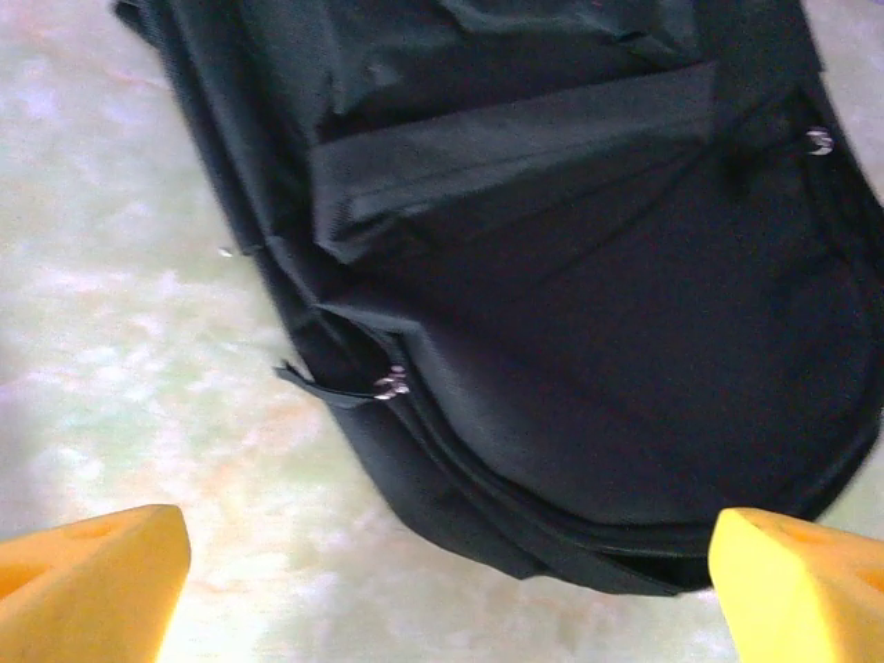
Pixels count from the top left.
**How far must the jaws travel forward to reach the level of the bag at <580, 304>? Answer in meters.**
0.172m ahead.

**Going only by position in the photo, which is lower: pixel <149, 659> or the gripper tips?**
Pixel <149, 659> is lower in the photo.

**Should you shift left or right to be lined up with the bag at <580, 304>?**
I'm going with right.

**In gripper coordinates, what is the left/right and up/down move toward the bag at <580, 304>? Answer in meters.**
It's 0.064m to the right and 0.046m down in the gripper's frame.

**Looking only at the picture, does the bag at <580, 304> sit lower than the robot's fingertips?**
No.

